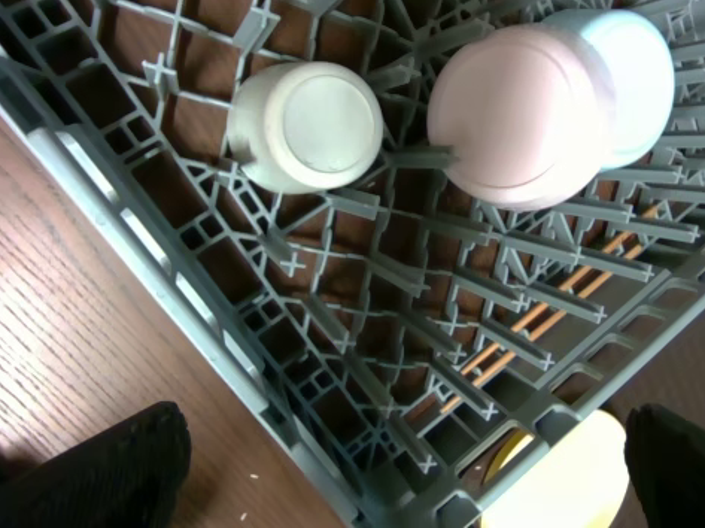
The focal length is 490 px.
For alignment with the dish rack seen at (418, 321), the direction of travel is right.
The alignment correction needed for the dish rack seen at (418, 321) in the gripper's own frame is 0.5 inches to the right and 5.1 inches down.
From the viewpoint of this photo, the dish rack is 14.4 inches away.
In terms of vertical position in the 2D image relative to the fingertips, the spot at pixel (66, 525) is further down.
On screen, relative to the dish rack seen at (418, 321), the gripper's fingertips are lower.
